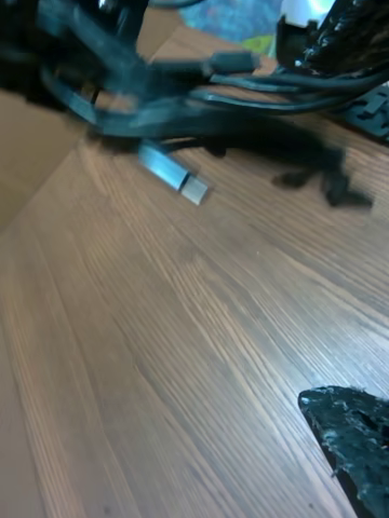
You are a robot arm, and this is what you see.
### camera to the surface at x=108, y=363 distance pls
approximately 607 mm

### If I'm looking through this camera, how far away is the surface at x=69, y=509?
approximately 555 mm

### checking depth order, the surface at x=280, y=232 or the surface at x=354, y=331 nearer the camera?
the surface at x=354, y=331

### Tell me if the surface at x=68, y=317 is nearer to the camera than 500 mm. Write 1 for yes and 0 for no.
0

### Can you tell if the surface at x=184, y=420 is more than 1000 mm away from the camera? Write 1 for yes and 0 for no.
0

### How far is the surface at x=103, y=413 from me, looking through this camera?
approximately 579 mm

